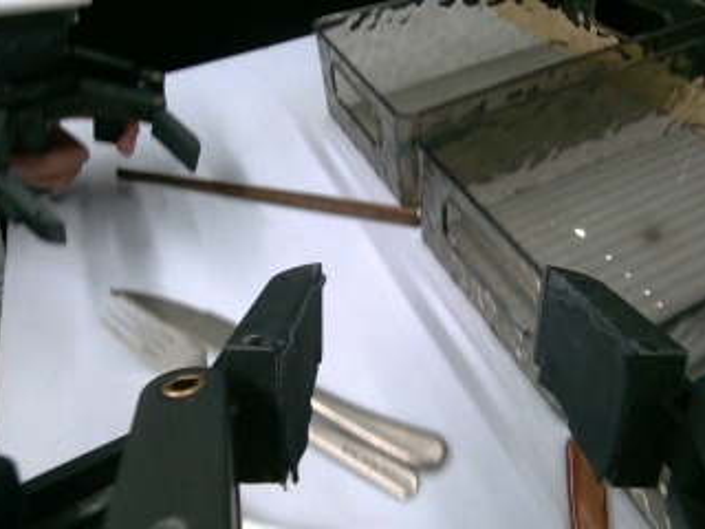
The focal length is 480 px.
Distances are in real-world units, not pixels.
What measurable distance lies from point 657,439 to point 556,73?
0.928ft

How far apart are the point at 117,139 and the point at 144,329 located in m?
0.13

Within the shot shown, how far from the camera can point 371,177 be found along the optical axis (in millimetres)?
361

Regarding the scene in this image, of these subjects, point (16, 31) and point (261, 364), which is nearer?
point (261, 364)

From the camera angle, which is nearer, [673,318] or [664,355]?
[664,355]

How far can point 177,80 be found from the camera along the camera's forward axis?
50.0 cm

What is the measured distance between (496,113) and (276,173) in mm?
178

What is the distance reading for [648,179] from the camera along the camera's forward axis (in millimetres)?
324

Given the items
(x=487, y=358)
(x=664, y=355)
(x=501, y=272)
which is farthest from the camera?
(x=487, y=358)

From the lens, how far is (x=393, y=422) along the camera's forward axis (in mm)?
233

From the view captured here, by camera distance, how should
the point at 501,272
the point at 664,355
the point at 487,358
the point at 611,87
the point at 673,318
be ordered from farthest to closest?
the point at 611,87, the point at 487,358, the point at 501,272, the point at 673,318, the point at 664,355

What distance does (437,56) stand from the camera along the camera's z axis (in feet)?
1.42

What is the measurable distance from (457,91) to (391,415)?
12.06 inches

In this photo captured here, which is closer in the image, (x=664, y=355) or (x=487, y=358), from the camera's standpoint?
(x=664, y=355)

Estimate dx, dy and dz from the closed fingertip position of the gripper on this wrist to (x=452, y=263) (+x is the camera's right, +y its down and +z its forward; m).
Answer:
(0.042, -0.007, 0.165)

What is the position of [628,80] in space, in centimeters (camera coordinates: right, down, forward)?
(17.8, -11.9, 29.6)

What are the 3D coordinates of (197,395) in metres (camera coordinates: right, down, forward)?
(-0.021, 0.018, 0.065)

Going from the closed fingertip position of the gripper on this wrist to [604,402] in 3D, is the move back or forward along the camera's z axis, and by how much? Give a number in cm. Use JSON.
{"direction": "back", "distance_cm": 3.9}

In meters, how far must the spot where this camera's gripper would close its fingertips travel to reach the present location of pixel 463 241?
0.15

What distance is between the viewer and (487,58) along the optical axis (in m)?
0.45

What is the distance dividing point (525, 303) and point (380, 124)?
155mm

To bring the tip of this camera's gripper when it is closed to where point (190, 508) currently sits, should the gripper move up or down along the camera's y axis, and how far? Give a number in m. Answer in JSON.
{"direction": "down", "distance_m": 0.017}

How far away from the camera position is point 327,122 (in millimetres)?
418

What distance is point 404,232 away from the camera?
0.32 metres

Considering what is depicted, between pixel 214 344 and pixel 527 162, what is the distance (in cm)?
22.8

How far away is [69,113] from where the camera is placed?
0.31 meters

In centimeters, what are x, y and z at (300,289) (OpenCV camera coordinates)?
(-0.9, 0.5, 8.9)
